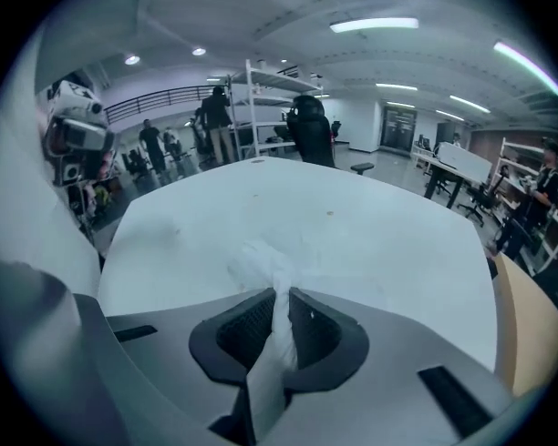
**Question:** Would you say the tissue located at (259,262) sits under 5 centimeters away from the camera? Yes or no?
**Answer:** No.

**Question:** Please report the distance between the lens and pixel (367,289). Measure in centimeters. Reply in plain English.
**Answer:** It's roughly 10.5 centimeters from the lens.

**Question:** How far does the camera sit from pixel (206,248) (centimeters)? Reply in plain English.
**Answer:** Somewhere near 16.4 centimeters.

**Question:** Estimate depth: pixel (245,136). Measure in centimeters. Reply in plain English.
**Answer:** The depth is 238.9 centimeters.

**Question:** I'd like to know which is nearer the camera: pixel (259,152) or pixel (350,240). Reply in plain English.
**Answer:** Pixel (350,240).

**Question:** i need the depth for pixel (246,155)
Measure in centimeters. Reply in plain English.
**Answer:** Depth: 228.4 centimeters.

